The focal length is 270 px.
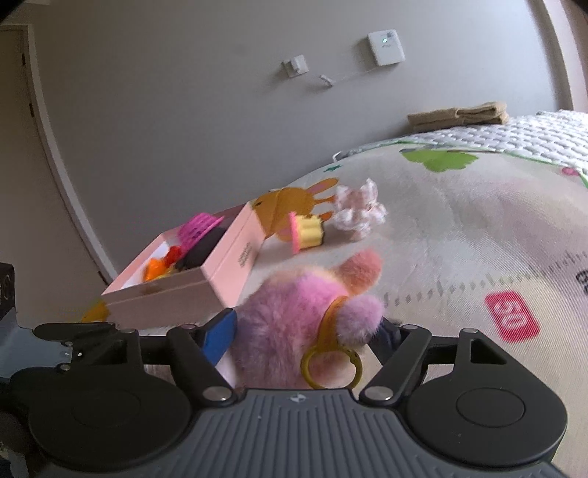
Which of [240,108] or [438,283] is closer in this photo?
[438,283]

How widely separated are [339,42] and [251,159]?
2.181 ft

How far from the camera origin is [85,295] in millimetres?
1269

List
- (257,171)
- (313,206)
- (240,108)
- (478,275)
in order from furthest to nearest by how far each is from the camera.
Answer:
1. (257,171)
2. (240,108)
3. (313,206)
4. (478,275)

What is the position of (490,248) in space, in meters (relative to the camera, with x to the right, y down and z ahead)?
(0.199, -0.001, 0.232)

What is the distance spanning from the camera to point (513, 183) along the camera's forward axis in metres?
0.294

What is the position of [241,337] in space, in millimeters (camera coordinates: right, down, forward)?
(-25, 40, 117)

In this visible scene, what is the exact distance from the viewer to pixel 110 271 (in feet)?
4.832

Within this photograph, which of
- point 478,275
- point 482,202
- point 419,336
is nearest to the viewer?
point 419,336

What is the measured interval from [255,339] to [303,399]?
60mm

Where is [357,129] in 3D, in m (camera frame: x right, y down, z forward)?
(0.258, -0.514, 1.087)

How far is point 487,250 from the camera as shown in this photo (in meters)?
0.232

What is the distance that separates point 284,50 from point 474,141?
84.8cm

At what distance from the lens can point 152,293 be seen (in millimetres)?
292

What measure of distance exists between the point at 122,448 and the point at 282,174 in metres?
1.237

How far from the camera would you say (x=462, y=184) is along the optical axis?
13.00 inches

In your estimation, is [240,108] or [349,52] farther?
[240,108]

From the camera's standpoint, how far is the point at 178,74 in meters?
1.007

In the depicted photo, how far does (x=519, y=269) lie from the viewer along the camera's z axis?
19.1cm

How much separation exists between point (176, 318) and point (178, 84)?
1.199 metres

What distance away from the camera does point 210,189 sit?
1267 mm

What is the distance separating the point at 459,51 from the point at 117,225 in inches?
80.54

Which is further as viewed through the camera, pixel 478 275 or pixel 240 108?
pixel 240 108
